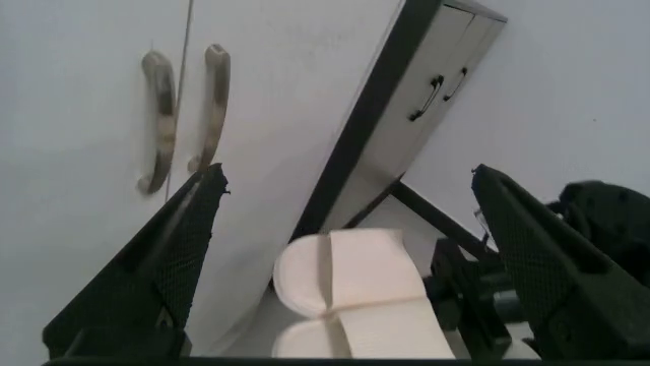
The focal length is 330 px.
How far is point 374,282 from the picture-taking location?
311 mm

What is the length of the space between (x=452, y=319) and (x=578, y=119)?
1.045m

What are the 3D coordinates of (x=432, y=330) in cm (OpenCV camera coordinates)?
(9.3, 12.1, 27.6)

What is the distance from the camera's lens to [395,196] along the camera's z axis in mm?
1479

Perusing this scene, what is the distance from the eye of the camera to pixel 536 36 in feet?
3.298

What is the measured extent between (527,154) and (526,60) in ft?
1.012

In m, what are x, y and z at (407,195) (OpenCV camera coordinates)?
(0.376, 0.036, 1.439)

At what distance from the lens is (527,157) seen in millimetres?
1131

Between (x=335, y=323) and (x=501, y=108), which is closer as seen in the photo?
(x=335, y=323)

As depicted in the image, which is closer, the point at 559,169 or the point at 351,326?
the point at 351,326

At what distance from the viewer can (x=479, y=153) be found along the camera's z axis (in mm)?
1212

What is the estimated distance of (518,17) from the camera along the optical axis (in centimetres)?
101.4

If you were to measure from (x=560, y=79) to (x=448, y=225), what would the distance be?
650 millimetres

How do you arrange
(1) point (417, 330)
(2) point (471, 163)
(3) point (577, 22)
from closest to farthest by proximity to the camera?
(1) point (417, 330)
(3) point (577, 22)
(2) point (471, 163)

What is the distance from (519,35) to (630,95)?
0.350 meters

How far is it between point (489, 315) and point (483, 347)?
0.027m

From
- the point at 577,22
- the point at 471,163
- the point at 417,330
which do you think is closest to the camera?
the point at 417,330

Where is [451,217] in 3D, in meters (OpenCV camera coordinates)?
(0.536, 0.122, 1.357)

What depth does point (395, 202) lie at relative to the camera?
147.2cm

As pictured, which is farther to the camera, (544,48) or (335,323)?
(544,48)

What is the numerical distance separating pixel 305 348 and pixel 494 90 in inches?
44.71

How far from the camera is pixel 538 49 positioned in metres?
1.013

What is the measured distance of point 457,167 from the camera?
50.12 inches
